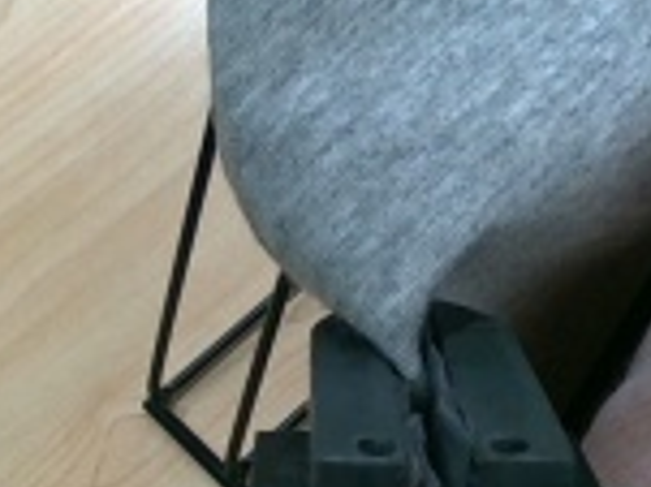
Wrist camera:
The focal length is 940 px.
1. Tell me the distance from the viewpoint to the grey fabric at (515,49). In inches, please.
3.8
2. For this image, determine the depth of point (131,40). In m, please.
0.326
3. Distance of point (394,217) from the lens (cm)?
9.9
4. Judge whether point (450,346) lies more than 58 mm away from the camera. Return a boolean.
True
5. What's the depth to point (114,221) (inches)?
11.1
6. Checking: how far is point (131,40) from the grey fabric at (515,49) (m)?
0.249
